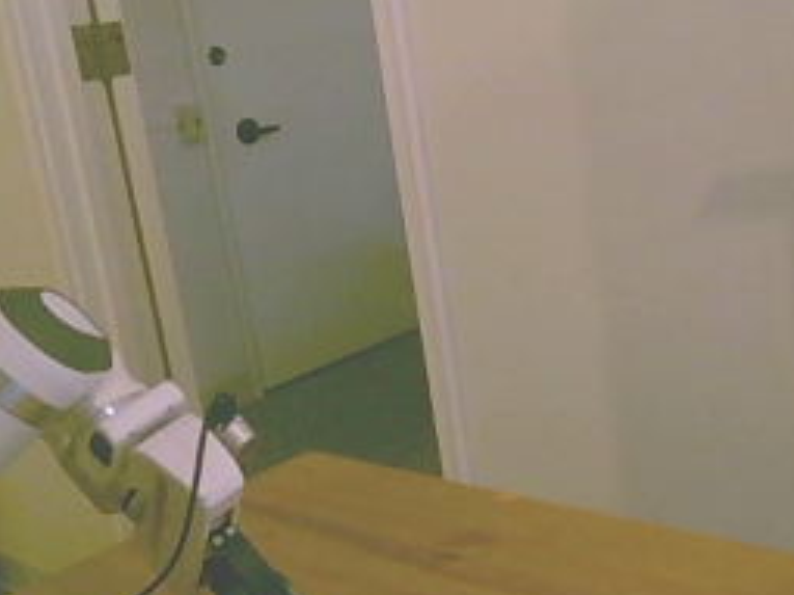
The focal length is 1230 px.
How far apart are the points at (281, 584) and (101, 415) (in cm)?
18.2
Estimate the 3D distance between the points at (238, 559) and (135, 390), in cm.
15.4
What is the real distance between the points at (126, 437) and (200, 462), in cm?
5.8
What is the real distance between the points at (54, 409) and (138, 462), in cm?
6.8
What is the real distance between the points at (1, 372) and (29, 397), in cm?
2.5
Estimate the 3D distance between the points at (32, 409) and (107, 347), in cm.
7.7
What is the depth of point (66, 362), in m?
0.836
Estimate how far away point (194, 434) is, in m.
0.850
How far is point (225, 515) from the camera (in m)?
0.879
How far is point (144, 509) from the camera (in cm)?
91.9
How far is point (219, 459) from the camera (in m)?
0.842
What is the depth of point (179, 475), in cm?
82.9
